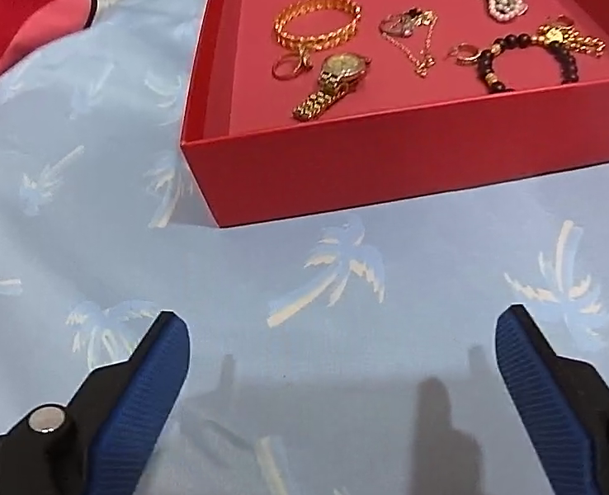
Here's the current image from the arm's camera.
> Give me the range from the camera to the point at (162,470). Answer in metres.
0.146 metres
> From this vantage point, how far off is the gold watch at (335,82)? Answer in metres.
0.247 metres
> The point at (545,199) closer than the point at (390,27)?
yep
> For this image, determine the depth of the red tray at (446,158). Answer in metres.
0.191 metres
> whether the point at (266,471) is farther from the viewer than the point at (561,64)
nope
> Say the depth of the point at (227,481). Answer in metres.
0.142 metres
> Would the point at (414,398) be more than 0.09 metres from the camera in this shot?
yep
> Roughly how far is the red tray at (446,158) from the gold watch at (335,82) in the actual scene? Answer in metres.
0.085 metres
